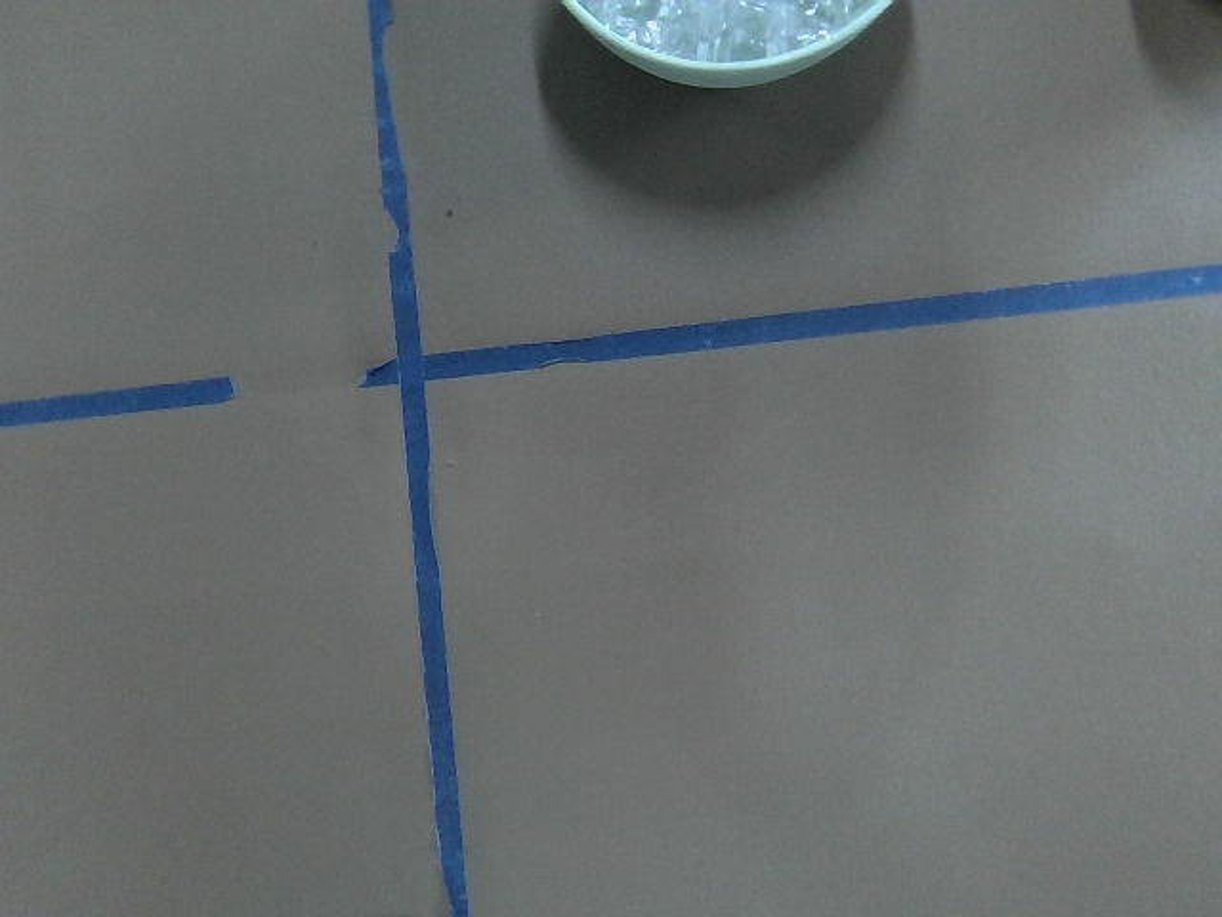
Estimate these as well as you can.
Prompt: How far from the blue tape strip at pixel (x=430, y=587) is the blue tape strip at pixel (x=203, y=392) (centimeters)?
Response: The distance is about 12 centimeters.

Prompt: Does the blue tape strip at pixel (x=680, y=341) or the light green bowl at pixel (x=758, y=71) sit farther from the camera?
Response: The blue tape strip is farther.

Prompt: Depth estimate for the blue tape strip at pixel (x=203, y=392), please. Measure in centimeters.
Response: Somewhere near 35 centimeters.

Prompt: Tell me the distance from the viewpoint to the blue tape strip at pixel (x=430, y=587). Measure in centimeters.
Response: Depth: 34 centimeters.

